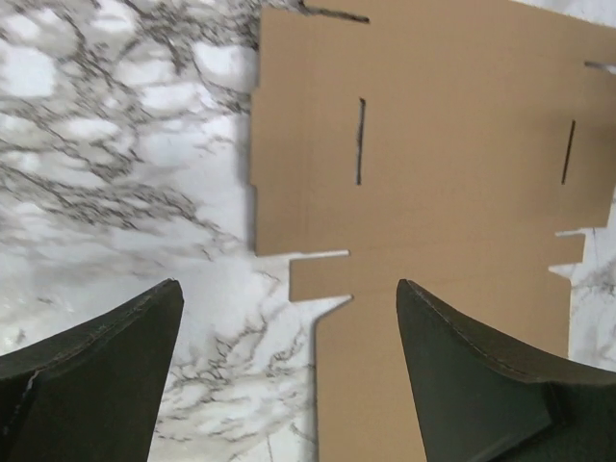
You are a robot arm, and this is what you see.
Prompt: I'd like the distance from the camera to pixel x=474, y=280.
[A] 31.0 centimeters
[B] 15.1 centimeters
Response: A

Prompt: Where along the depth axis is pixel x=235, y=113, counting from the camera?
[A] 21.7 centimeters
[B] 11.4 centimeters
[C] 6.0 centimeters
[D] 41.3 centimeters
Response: A

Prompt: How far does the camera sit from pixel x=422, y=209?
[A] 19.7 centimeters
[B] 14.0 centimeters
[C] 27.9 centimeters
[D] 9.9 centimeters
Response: C

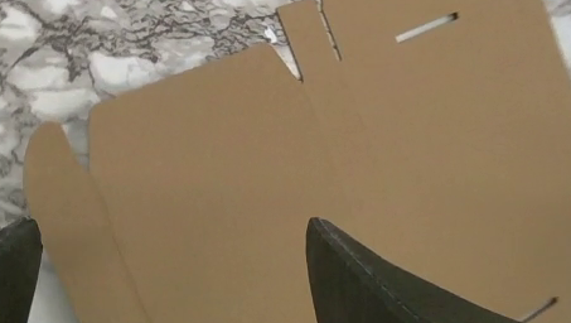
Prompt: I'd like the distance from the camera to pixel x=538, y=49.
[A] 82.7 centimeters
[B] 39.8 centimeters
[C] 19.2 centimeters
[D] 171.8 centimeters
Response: B

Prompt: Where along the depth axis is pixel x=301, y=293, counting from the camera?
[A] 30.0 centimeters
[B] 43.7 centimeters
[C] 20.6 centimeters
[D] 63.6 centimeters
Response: A

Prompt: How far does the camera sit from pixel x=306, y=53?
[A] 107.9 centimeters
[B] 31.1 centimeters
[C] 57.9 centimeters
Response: B

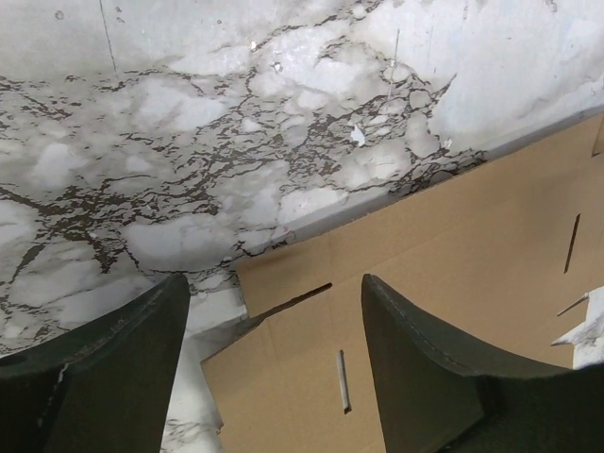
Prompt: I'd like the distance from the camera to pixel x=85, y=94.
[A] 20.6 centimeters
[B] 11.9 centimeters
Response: B

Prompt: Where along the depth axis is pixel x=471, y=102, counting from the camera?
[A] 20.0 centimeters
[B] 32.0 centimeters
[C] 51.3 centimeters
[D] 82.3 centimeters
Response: A

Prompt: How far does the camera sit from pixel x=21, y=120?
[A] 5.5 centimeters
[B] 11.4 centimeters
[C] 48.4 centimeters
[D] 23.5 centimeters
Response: B

